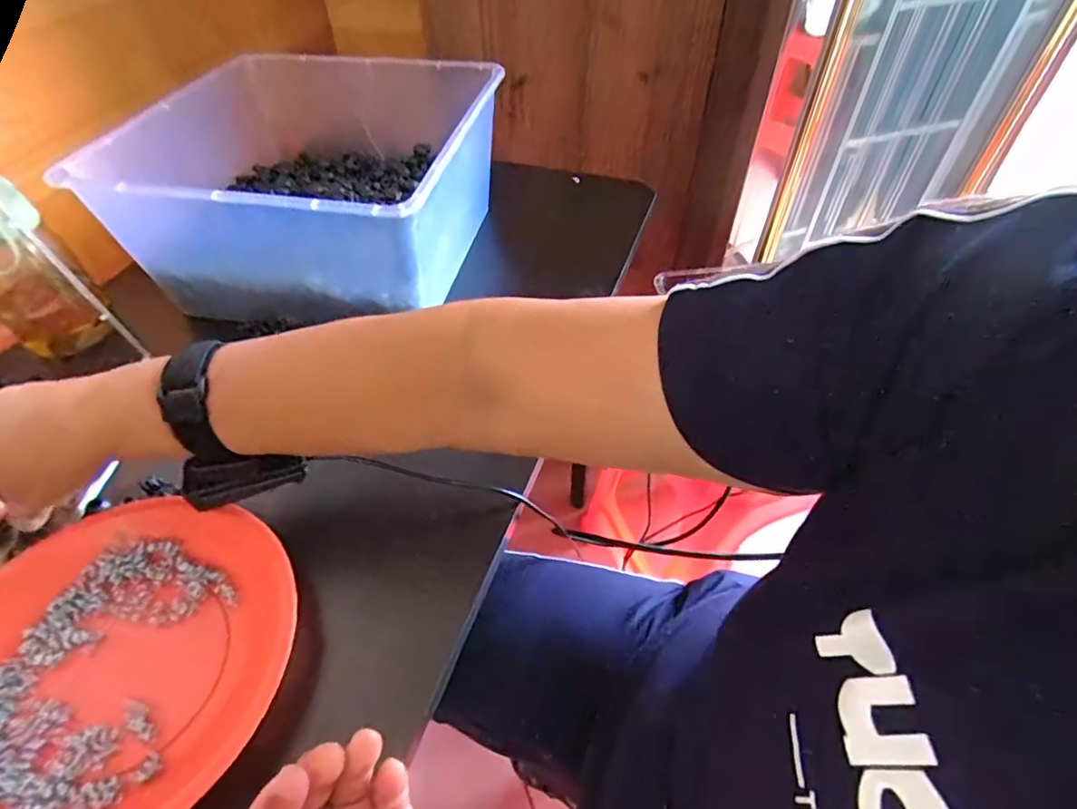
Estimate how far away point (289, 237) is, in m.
0.479
